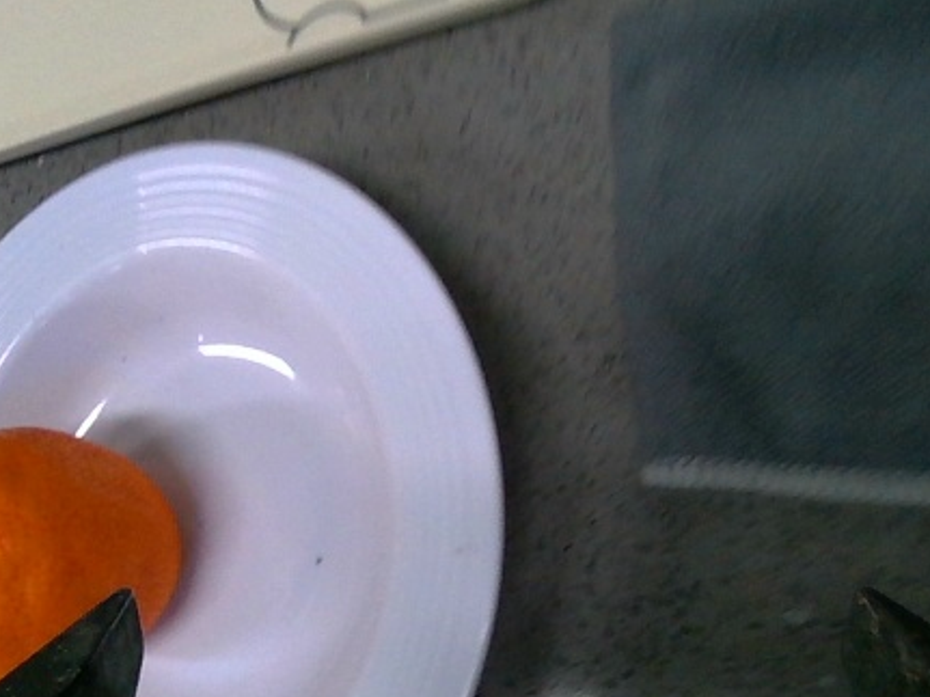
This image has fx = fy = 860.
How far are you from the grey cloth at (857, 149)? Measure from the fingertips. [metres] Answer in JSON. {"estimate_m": 0.152}
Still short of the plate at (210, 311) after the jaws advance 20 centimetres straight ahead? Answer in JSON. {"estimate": false}
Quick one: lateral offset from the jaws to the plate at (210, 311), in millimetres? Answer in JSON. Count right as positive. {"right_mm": -68}
